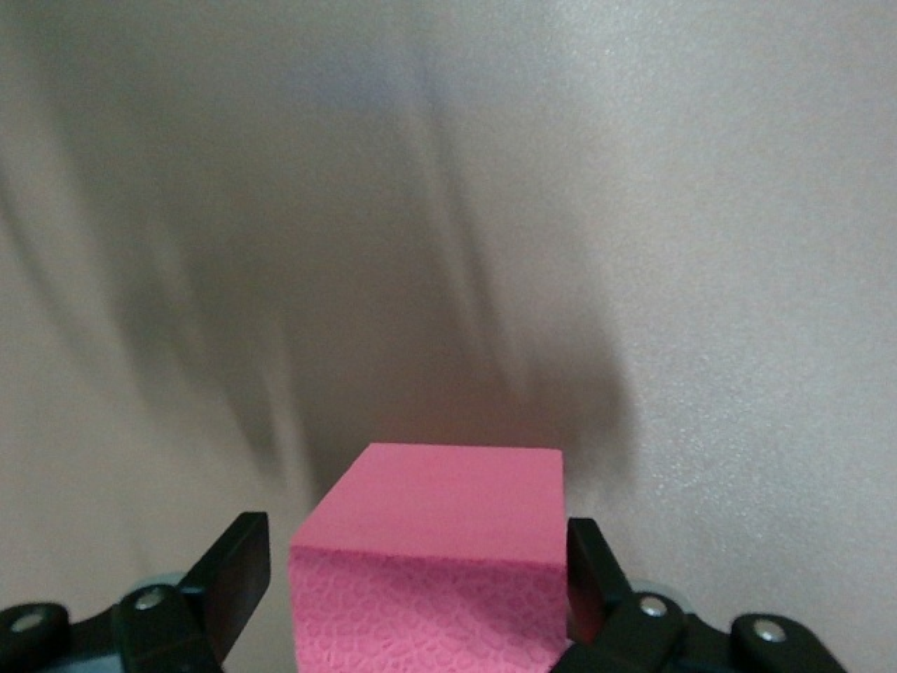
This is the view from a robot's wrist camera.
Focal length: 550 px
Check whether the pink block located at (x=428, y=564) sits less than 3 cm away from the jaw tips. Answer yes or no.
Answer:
no
